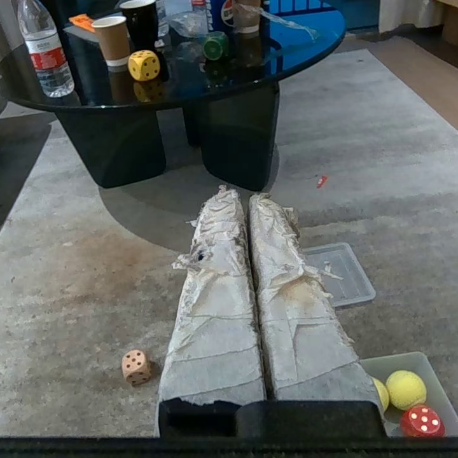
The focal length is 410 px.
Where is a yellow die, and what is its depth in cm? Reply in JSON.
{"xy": [144, 61], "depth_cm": 85.0}
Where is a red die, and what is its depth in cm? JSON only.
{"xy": [420, 422], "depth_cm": 65.3}
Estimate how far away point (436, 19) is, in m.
2.004
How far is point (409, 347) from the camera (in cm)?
80.8
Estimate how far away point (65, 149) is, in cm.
161.0
